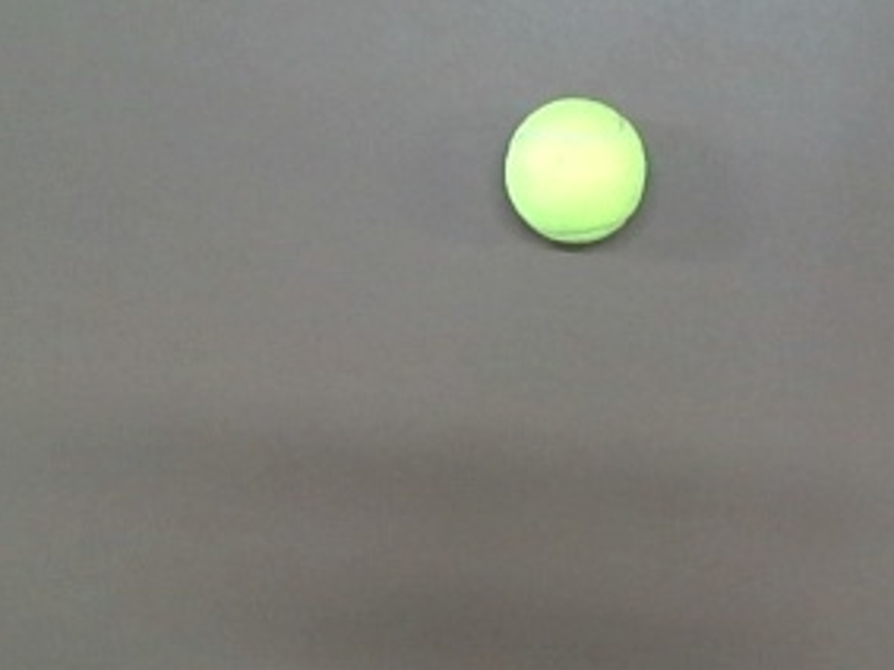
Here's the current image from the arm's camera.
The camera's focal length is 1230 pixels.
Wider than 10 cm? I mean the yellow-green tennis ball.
no
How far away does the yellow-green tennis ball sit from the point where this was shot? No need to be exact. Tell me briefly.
Maybe 56 cm.
